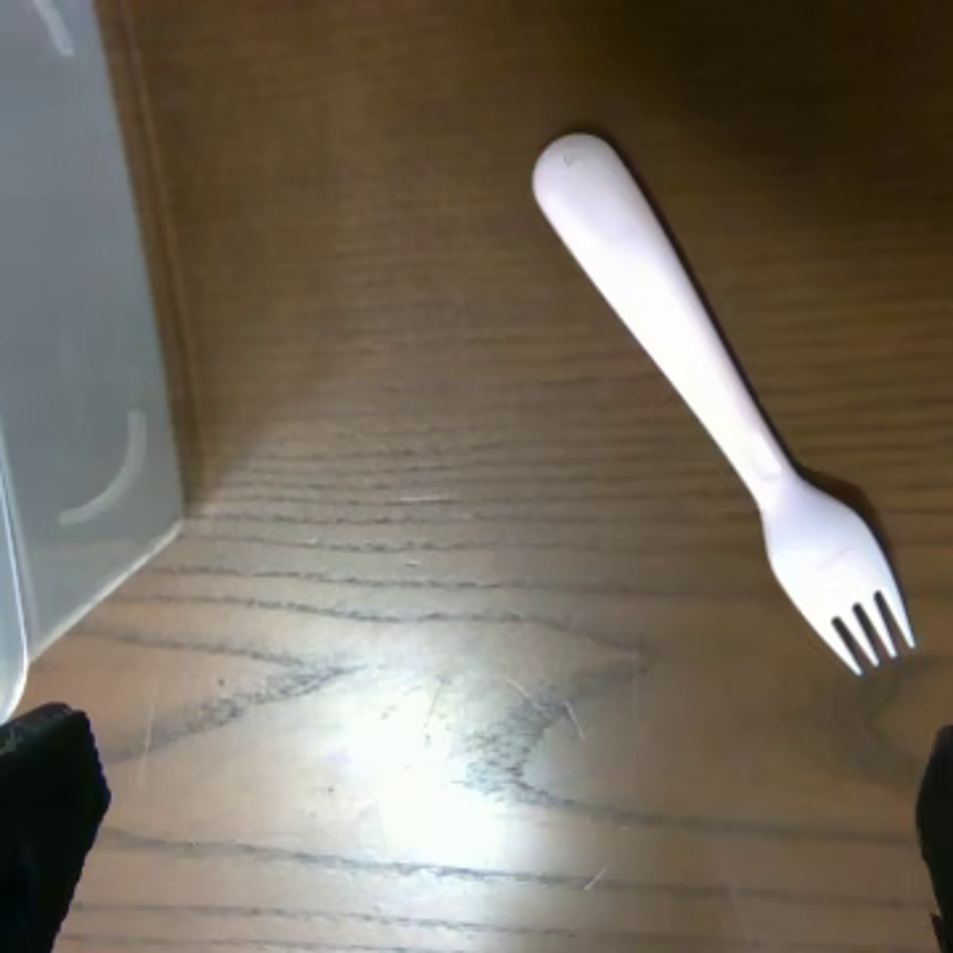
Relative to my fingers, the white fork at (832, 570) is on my right.
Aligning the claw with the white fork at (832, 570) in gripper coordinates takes 85 mm right and 42 mm down.
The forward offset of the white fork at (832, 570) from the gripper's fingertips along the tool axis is 118 mm.
